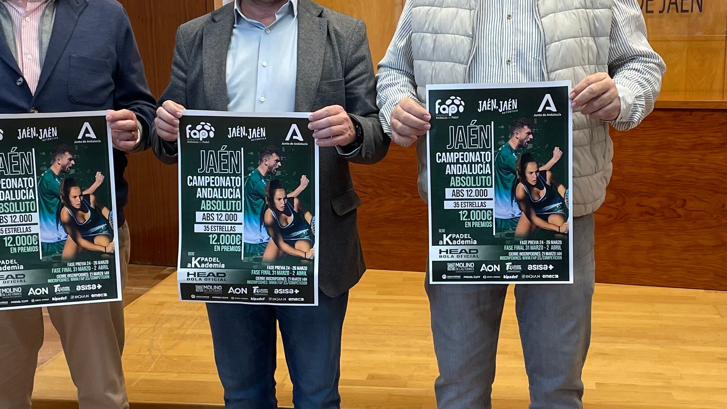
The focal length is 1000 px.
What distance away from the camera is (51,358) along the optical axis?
334cm

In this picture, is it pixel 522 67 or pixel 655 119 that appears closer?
pixel 522 67

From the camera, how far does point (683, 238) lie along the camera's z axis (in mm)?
3797

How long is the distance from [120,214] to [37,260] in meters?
0.20

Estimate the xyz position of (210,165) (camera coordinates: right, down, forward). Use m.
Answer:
(-0.32, -0.08, 2.10)

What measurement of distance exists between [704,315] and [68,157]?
227 cm

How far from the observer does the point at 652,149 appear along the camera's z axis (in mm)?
3810

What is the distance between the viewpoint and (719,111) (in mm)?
3716

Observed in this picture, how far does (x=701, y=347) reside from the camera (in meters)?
3.04

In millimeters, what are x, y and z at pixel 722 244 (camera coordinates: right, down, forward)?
(1365, 154, 3767)

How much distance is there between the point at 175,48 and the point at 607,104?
0.89 metres

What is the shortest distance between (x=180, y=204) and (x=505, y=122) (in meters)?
0.70

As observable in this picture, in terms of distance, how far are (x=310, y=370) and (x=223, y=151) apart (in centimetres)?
54

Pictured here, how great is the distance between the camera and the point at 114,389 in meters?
2.34

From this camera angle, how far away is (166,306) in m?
3.53

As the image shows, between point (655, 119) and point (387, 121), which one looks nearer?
point (387, 121)

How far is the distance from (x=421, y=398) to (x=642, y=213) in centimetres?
161

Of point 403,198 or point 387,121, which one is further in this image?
point 403,198

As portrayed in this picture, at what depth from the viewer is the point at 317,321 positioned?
86.6 inches

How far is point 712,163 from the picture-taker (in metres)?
3.75

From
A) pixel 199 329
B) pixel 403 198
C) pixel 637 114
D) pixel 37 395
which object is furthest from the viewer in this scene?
pixel 403 198

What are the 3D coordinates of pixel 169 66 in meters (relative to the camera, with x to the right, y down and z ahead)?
(-1.09, -0.77, 5.65)

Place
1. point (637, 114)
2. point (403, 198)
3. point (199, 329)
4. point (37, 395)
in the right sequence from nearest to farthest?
point (637, 114), point (37, 395), point (199, 329), point (403, 198)
